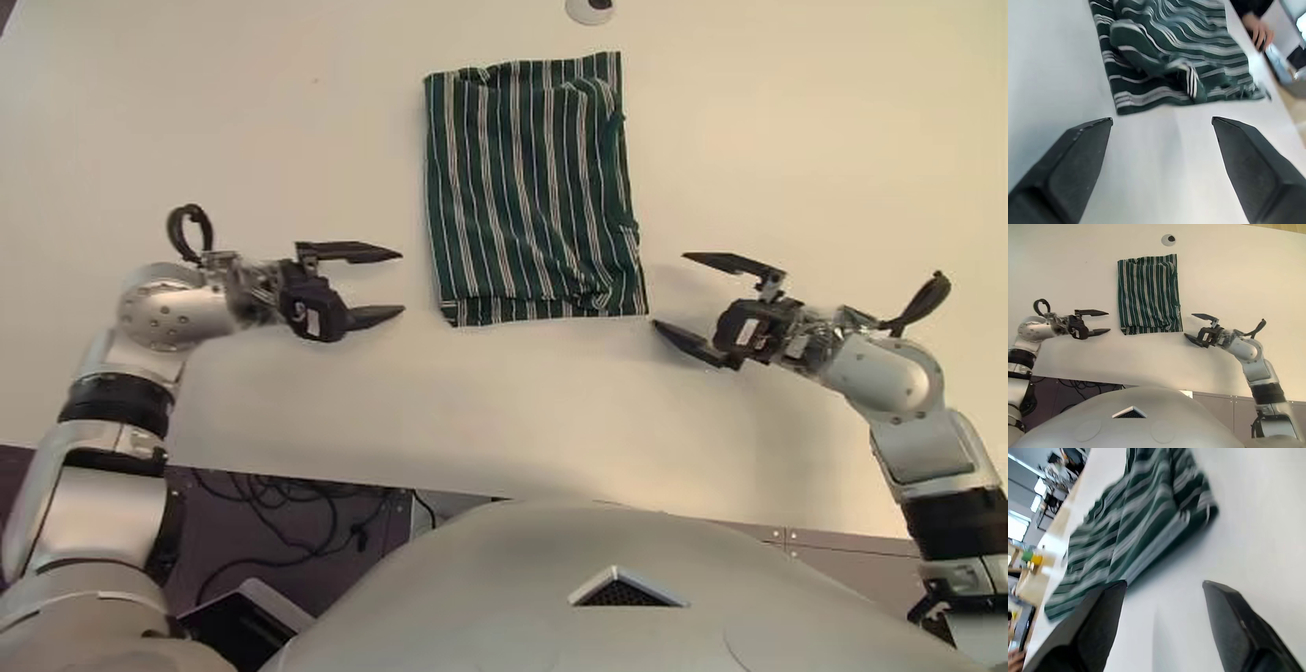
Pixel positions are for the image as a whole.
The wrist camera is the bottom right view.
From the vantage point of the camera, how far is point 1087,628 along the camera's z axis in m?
0.056

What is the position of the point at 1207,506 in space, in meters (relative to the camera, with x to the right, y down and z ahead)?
(0.039, -0.053, 0.118)

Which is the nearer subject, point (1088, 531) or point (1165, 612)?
point (1165, 612)

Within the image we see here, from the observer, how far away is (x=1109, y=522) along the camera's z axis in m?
0.236

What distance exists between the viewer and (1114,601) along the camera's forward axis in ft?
0.263

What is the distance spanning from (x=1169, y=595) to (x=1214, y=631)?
0.051 m

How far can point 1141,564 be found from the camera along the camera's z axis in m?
0.139

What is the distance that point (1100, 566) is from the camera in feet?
0.668

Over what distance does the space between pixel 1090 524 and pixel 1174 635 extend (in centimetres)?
29.5

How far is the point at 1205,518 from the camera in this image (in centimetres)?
11.7

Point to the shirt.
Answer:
(1133,532)

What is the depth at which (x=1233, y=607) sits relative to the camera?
0.061 metres

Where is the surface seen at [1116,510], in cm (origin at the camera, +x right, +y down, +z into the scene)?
(-7.2, -9.8, 23.4)

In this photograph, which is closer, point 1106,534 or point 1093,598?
point 1093,598

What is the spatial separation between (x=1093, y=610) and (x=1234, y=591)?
6.7 centimetres

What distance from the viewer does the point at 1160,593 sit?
0.435ft

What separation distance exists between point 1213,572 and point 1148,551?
0.061 meters

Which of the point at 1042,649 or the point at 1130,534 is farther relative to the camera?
the point at 1130,534
